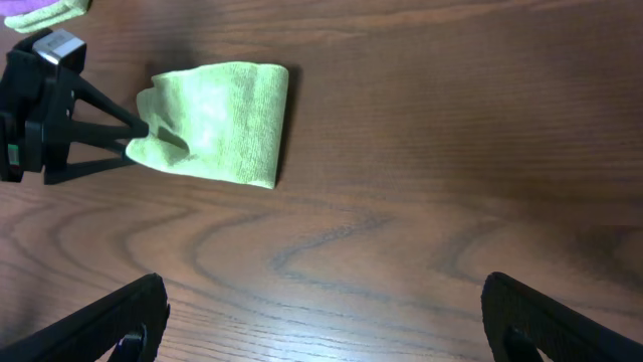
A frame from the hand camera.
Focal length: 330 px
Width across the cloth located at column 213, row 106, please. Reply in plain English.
The span of the cloth located at column 213, row 106 from edge to edge is 10.6 cm.

